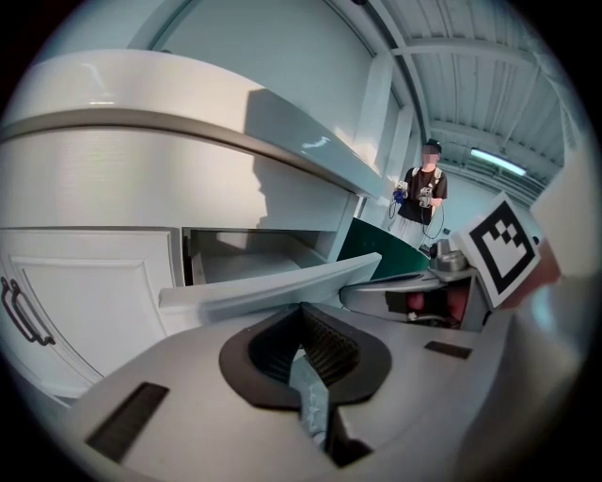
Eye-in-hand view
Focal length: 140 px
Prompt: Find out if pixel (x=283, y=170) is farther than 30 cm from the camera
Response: no

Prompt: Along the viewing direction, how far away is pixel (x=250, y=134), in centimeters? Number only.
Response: 9.7

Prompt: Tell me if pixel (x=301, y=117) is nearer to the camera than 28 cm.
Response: yes

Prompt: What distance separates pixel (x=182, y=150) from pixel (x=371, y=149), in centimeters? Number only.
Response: 140.3

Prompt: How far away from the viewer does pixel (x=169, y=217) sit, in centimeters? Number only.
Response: 11.1

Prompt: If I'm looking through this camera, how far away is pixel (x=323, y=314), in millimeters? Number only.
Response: 89

